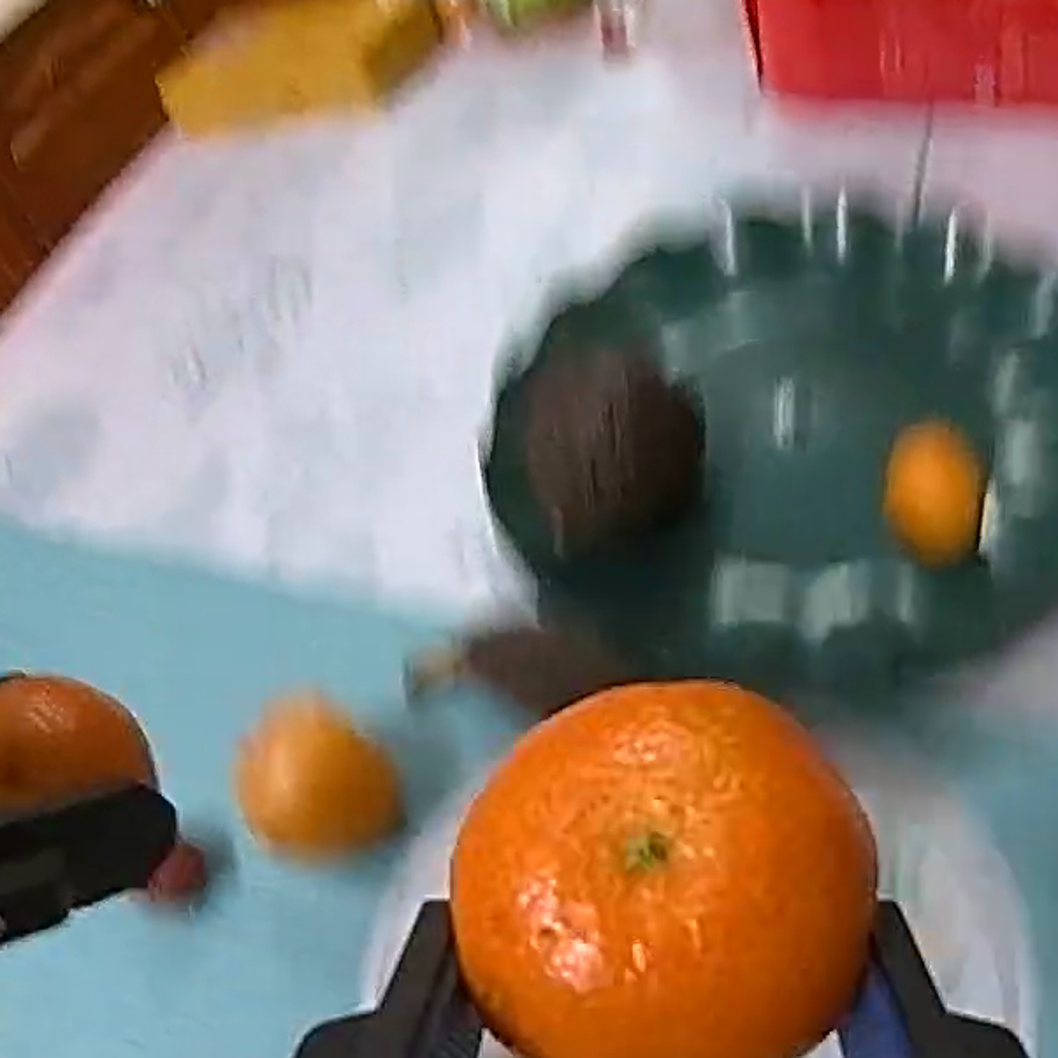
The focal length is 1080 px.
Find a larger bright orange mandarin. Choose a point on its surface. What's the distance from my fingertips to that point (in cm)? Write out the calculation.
Where the fingertips would meet: pixel (667, 943), depth: about 12.9 cm
Larger bright orange mandarin: pixel (665, 891), depth: about 10.1 cm
Forward = object depth - fingertip depth = 10.1 - 12.9 = -2.8 cm
Right of the fingertips: about 0.0 cm
Down from the fingertips: about -1.3 cm
Total distance = sqrt(forward^2 + right^2 + down^2) = sqrt((-2.8)^2 + 0.0^2 + (-1.3)^2) = 3.1 cm
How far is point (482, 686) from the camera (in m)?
0.36
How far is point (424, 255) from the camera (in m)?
0.51
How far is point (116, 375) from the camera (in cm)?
52.5
